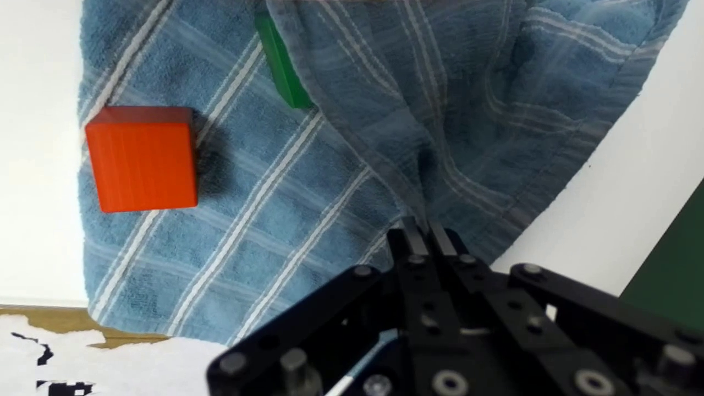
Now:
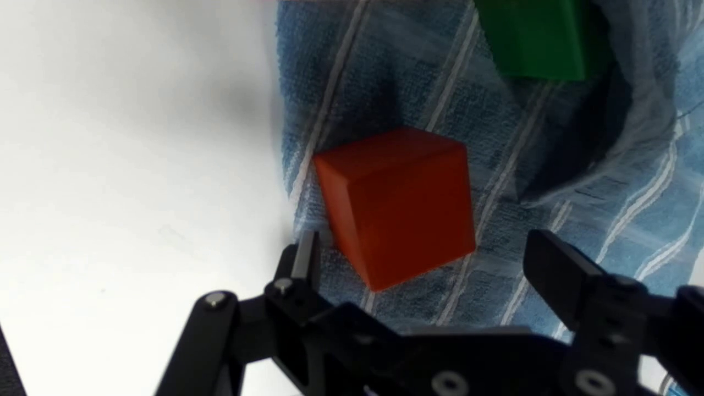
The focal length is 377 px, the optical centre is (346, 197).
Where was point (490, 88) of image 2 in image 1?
[270, 100]
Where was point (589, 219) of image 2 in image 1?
[354, 227]
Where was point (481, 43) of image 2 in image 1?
[263, 65]
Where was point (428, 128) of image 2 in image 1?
[211, 115]
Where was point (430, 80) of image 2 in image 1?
[217, 80]
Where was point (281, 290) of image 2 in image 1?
on the gripper
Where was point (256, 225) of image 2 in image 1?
[51, 148]
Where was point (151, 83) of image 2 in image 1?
out of view
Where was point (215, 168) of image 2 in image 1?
[20, 93]
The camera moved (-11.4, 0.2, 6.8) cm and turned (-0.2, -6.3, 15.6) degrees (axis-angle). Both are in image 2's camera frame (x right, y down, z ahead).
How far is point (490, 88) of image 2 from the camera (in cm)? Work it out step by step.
In image 1: (270, 100)
Lens distortion: small
Without the rotation = (270, 100) rotated by (0.2, 6.3, -15.6) degrees = (289, 119)
Shift in x = 289 − 490 = -201 px
Pixels from centre = 289 − 346 = -57 px
Depth = (focal length × move right − pixels from centre × move ahead) ÷ shift = (377 × (-11.4) − (-57) × 6.8) ÷ (-201) = (-4297.8 − (-387.6)) ÷ (-201) = -3910.2 ÷ (-201) = 19.5 cm
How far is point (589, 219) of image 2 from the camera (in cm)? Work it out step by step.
In image 1: (354, 227)
Lens distortion: small
Without the rotation = (354, 227) rotated by (0.2, 6.3, -15.6) degrees = (403, 217)
Shift in x = 403 − 589 = -186 px
Pixels from centre = 403 − 346 = 57 px
Depth = (focal length × move right − pixels from centre × move ahead) ÷ shift = (377 × (-11.4) − 57 × 6.8) ÷ (-186) = (-4297.8 − 387.6) ÷ (-186) = -4685.4 ÷ (-186) = 25.2 cm
